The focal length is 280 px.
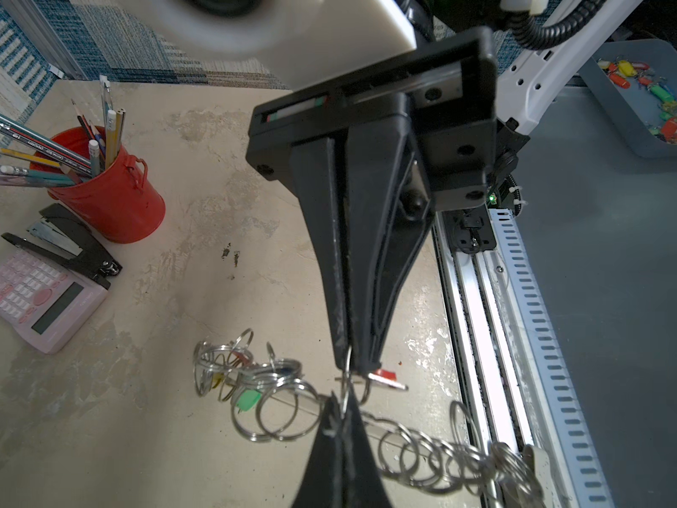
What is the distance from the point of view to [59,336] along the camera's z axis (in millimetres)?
335

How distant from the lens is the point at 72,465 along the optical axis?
299 millimetres

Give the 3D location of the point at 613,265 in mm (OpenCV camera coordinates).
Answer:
(418, 15, 432)

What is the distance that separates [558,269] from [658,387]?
165 millimetres

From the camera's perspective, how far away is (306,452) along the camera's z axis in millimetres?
312

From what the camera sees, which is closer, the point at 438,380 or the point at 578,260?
the point at 438,380

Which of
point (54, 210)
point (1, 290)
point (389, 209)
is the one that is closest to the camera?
point (389, 209)

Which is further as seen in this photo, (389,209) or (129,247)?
(129,247)

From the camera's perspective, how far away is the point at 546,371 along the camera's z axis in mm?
360

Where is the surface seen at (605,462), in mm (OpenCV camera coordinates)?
(297, 216, 323)

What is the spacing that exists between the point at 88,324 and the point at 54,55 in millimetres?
561

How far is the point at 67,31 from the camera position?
540 mm

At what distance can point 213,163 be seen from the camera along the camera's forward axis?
483mm

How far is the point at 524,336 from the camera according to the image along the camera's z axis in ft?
1.24

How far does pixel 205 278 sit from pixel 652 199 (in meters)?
0.74

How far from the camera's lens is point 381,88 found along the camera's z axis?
104 millimetres

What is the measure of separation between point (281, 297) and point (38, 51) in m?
0.68

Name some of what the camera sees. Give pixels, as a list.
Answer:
- red-tagged key (382,374)
- green tag (246,401)
